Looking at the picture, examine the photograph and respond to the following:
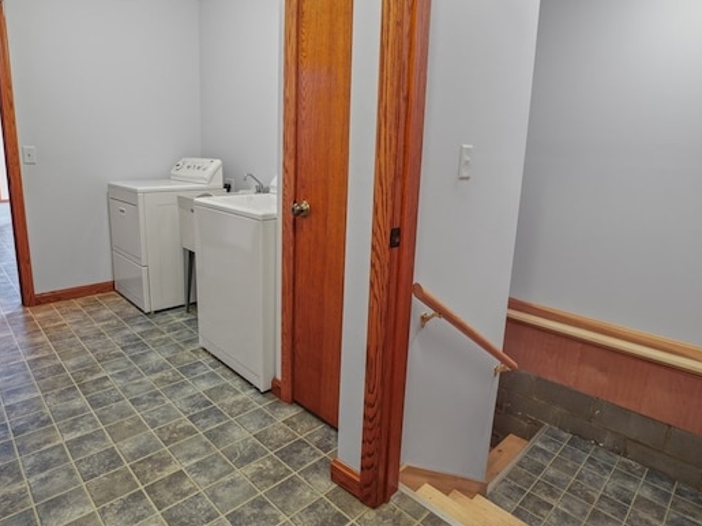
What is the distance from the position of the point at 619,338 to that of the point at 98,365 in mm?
2961

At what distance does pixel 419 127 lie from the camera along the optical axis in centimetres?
126

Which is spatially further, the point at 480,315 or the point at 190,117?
the point at 190,117

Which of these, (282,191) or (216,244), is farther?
(216,244)

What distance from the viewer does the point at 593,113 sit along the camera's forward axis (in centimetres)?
256

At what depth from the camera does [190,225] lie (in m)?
2.91

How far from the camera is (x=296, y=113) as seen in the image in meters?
1.79

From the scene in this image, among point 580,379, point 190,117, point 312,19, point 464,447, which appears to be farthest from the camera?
point 190,117

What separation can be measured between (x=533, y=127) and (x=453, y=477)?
6.92 ft

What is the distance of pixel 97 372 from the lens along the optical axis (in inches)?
90.5

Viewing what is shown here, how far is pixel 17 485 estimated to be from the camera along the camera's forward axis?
1528mm

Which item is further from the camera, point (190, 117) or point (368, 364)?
point (190, 117)

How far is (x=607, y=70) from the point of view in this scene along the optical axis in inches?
97.8

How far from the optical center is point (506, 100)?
1697 millimetres

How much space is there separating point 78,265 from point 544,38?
3.64 metres

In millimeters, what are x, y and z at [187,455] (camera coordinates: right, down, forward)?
(-651, 761, 1735)

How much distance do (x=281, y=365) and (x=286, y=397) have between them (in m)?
0.15

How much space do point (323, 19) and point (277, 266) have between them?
107cm

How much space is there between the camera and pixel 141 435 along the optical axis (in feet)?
6.03

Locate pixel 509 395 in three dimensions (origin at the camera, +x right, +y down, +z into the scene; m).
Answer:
(1.08, 0.91, 3.08)

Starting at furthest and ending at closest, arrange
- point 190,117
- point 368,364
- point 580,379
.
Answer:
point 190,117
point 580,379
point 368,364

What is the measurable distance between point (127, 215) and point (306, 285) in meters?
1.84

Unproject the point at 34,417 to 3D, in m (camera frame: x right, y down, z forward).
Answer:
(-1.40, 0.68, 1.90)
